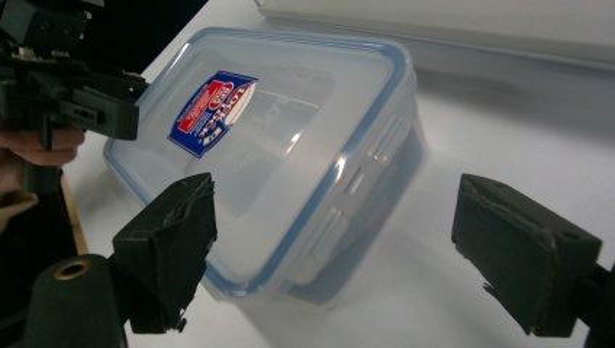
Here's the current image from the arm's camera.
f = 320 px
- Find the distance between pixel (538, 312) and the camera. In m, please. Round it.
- 0.07 meters.
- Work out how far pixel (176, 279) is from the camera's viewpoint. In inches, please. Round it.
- 3 inches.
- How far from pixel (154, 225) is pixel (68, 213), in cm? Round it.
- 38 centimeters.
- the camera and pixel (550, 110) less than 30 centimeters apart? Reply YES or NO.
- YES.
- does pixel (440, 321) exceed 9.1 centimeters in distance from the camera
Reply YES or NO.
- YES.
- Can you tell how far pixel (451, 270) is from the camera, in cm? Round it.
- 15 centimeters.
